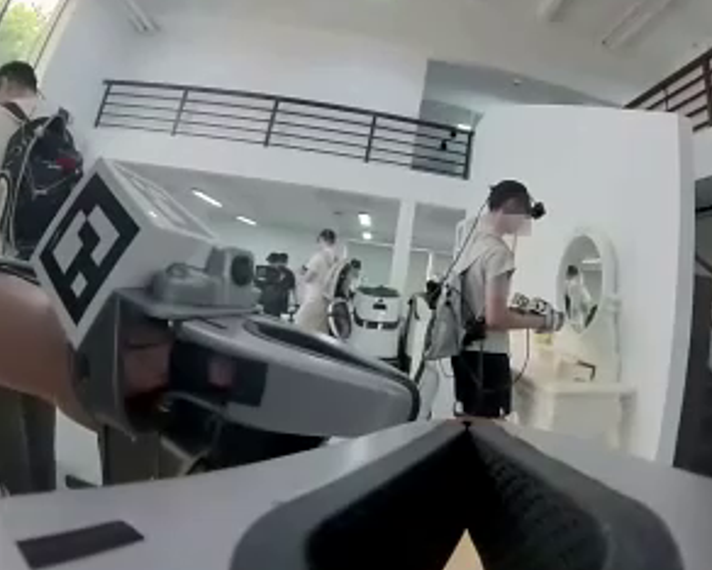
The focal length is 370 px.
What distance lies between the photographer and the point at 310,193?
577.6 cm

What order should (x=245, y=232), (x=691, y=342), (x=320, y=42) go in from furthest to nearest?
(x=245, y=232), (x=320, y=42), (x=691, y=342)

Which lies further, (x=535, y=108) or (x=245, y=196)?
(x=245, y=196)

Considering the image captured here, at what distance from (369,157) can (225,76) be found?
2.74 metres

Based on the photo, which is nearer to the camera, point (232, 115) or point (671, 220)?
point (671, 220)

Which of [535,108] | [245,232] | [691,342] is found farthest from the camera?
[245,232]

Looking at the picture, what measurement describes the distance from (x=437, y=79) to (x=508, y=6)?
74.16 inches

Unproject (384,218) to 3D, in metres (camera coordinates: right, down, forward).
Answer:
(0.453, -1.143, 6.276)

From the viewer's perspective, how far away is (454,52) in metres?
5.19

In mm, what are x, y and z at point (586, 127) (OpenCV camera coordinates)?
(1428, -1016, 1900)

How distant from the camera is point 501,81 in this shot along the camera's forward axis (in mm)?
5408

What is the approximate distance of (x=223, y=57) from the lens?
5533 millimetres

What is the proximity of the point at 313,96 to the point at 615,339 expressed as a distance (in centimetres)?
548.2

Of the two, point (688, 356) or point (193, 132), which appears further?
point (193, 132)

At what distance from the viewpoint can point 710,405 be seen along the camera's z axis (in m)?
1.70

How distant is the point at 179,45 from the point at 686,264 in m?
7.47

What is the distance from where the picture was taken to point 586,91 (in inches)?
196.87

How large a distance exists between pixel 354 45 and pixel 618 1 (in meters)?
4.48

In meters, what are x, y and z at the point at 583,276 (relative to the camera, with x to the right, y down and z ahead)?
(1.254, -0.030, 1.783)

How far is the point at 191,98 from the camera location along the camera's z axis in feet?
18.29

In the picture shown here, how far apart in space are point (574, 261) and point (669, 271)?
29.69 inches

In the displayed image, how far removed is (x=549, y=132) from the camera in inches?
96.43

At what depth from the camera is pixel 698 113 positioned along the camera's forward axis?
2254mm
